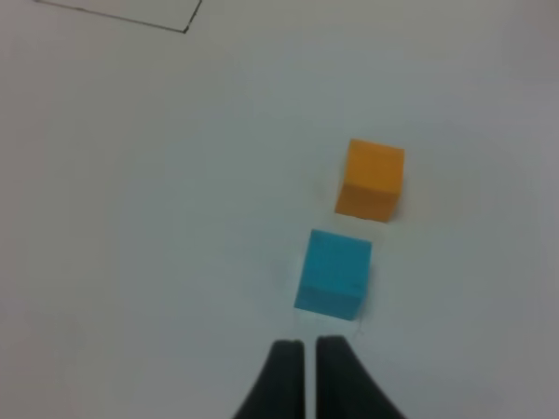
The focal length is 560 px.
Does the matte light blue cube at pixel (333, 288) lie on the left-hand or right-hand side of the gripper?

right

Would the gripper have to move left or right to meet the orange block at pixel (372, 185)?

right

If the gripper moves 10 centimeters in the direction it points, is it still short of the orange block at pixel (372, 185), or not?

yes

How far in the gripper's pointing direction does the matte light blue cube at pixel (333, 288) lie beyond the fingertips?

approx. 204 millimeters

